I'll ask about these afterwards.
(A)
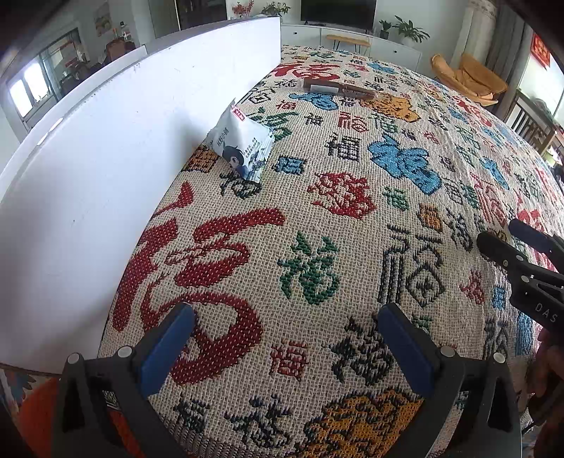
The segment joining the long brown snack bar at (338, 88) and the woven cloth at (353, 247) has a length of 0.212 m.
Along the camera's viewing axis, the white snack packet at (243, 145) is 0.137 m out.
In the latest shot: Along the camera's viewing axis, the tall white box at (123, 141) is 0.089 m out.
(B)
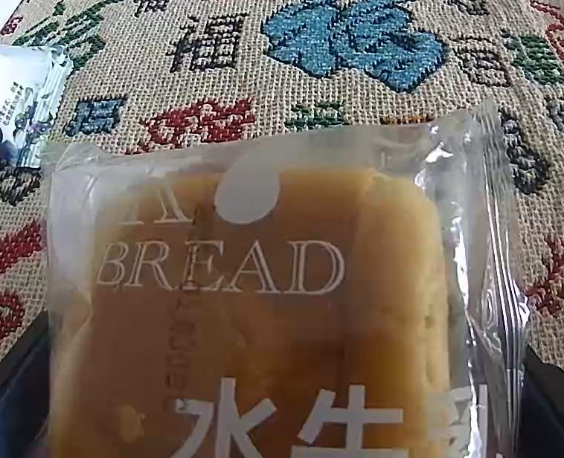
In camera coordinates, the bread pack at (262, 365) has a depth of 0.071 m.
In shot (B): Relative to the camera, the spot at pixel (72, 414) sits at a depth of 0.075 m.
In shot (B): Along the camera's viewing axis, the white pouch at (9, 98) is 0.142 m out.
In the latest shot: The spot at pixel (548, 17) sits 0.173 m from the camera.
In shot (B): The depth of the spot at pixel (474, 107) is 0.148 m.
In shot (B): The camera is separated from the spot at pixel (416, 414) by 0.066 m.
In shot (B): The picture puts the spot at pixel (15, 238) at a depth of 0.137 m.
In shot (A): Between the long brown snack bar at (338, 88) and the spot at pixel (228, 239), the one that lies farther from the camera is the long brown snack bar at (338, 88).
